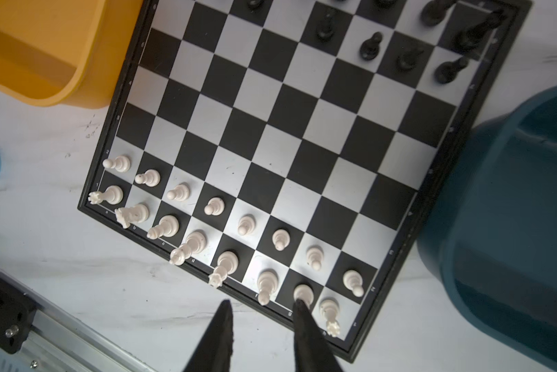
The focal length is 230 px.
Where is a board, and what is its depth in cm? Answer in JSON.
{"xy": [322, 139], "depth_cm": 20.7}
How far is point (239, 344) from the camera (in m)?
0.251
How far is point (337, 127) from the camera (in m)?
0.204
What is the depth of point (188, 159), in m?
0.227
